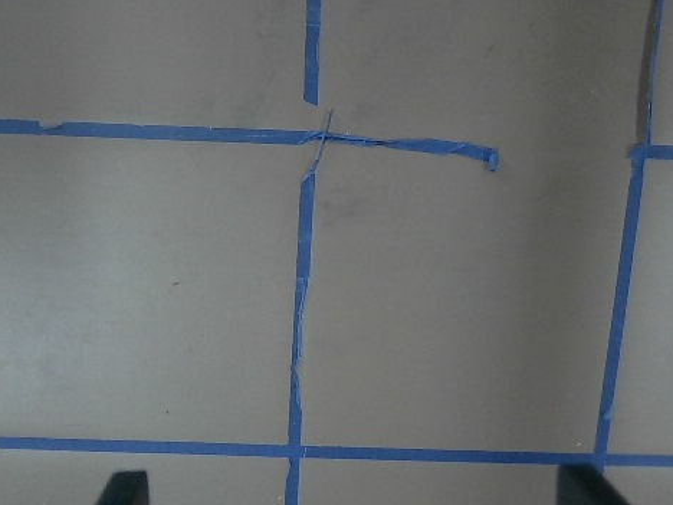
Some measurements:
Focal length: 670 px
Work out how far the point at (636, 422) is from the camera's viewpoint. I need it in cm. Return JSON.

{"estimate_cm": 53.1}

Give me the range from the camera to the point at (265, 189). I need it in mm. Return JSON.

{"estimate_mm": 476}

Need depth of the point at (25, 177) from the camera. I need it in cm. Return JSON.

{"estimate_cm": 46.2}

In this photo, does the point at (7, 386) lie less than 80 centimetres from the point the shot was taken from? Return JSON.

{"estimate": true}

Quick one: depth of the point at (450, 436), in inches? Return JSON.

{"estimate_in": 20.6}

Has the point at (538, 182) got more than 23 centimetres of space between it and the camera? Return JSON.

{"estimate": true}

